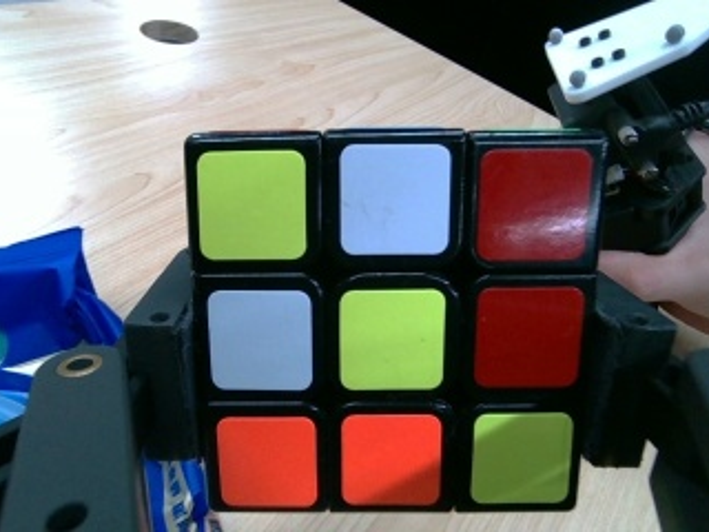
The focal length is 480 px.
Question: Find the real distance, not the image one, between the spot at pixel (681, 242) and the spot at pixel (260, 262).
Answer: Estimated: 211 mm.

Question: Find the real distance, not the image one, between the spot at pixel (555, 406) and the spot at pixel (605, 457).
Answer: Estimated: 11 mm.

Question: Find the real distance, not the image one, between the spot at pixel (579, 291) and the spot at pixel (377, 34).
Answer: Estimated: 524 mm.

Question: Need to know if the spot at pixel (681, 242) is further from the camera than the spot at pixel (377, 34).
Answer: no

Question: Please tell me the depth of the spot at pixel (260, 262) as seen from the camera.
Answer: It's 74 mm away.

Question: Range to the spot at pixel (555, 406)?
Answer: I'd estimate 80 mm.

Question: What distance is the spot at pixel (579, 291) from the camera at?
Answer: 77 mm or so.

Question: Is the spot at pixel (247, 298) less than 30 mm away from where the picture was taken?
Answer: no

